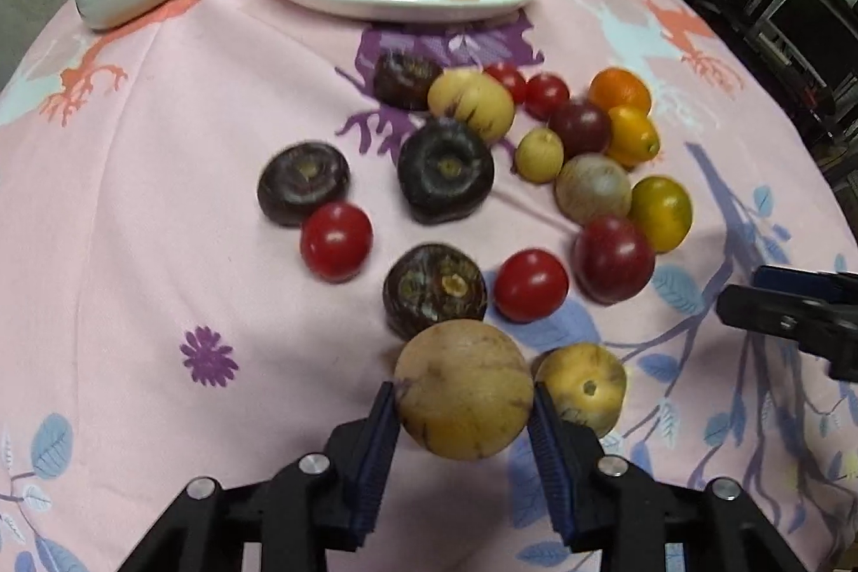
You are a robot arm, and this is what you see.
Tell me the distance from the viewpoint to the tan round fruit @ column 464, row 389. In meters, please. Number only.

0.10

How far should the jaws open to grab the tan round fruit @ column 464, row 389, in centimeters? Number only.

4

